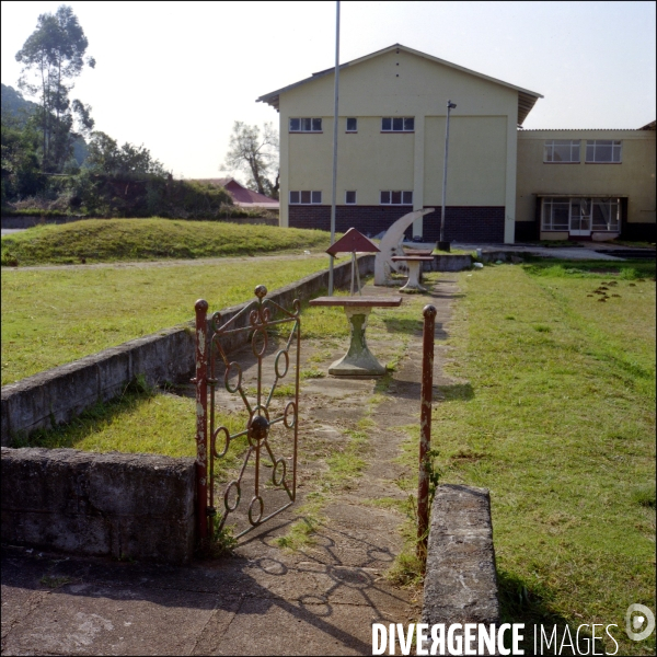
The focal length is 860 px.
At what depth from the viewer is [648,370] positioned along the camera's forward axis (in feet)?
27.0

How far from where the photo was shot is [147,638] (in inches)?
106

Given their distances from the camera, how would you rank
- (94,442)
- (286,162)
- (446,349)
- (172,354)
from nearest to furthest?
(94,442), (172,354), (446,349), (286,162)

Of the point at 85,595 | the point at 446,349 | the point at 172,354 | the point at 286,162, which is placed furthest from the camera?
the point at 286,162

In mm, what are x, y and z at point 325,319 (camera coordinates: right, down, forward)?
(-34, -114, 10562)

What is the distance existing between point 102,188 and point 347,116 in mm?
9831

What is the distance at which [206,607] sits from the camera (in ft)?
9.55

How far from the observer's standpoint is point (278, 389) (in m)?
6.77

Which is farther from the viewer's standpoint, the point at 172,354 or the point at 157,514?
the point at 172,354

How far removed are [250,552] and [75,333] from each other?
17.1 feet

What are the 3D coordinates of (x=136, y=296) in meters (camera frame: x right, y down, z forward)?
(-2.74, -0.46, 12.30)

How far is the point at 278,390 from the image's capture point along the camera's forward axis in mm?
6734

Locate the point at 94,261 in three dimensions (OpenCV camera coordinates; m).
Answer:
(-5.25, -1.51, 19.36)

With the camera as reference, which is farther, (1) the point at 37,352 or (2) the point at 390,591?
(1) the point at 37,352

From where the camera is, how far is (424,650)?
7.78 ft

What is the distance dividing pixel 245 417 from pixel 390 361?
2.91 meters

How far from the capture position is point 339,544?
3.58 metres

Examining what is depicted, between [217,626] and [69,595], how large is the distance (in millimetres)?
583

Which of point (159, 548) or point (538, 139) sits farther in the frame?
point (538, 139)

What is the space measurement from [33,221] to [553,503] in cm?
2603

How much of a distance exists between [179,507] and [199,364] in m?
0.54

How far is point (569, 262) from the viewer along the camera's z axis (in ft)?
74.2

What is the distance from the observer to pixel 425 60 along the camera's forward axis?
3228 centimetres
